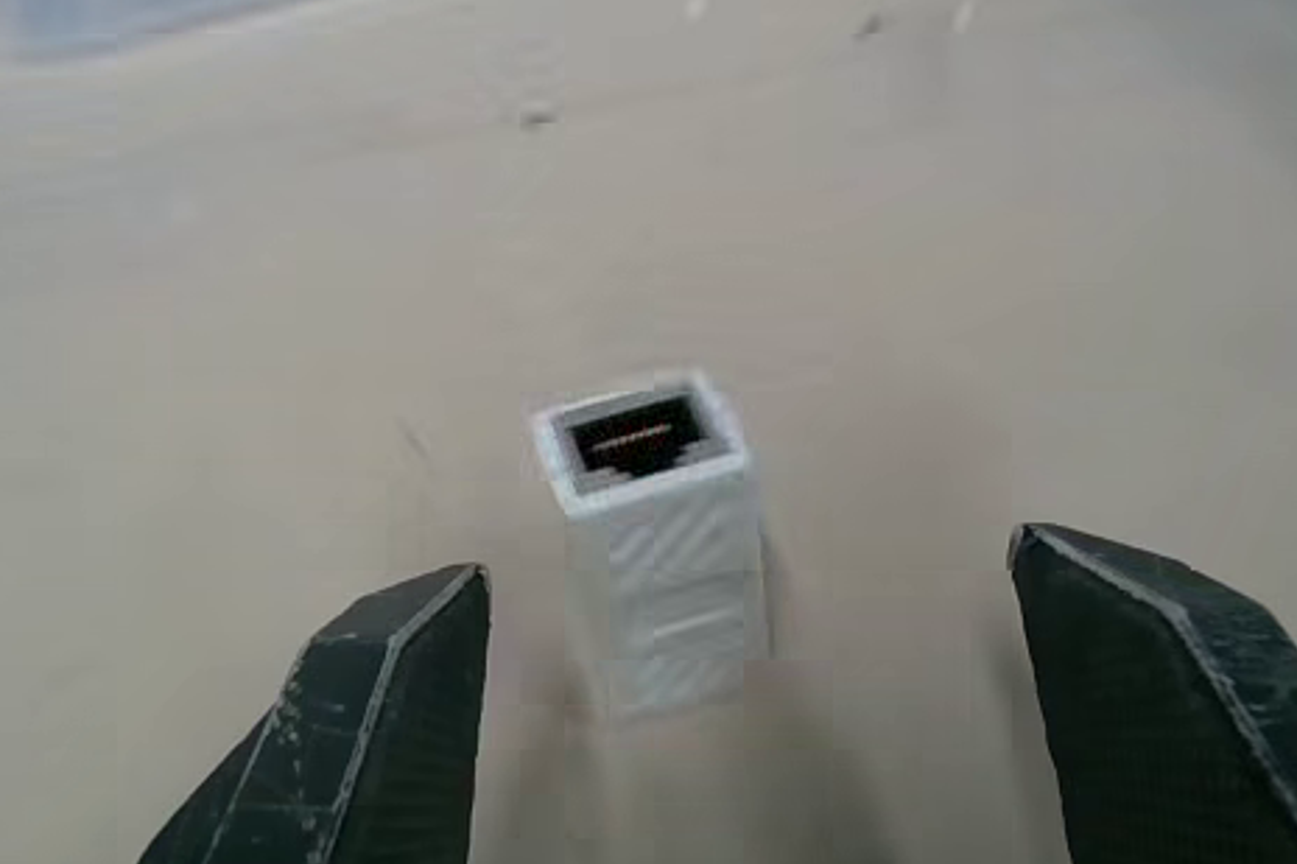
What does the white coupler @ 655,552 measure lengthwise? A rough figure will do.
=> 35 mm
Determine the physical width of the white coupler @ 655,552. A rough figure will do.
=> 19 mm
